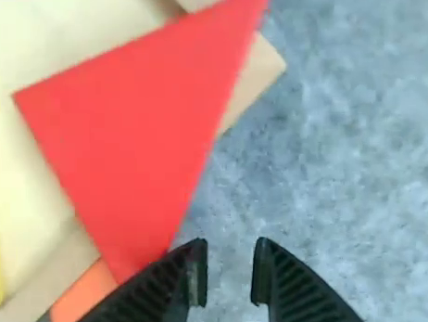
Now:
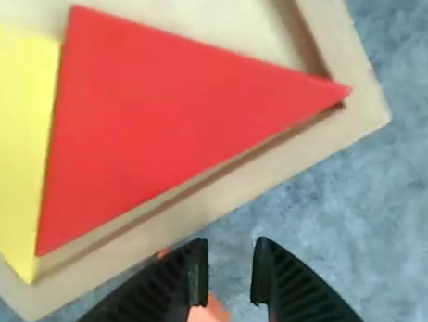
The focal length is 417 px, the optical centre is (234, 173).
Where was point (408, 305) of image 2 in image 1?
[308, 245]
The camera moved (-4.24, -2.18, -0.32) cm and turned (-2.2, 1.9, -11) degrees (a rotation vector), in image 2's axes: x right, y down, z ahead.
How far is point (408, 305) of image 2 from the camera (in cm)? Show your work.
In image 1: (308, 245)
Lens distortion: small
Corrected for the turn = (308, 245) rotated by (2.2, -1.9, 11) degrees = (280, 240)
Shift in x = 280 - 408 = -128 px
Pixels from centre = 280 - 234 = 46 px
Depth = (focal length · move right - pixels from centre · move ahead) / shift = (417 · (-4.24) - 46 · (-0.32)) / (-128) = (-1768.08 - (-14.72)) / (-128) = -1753.36 / (-128) = 13.7 cm
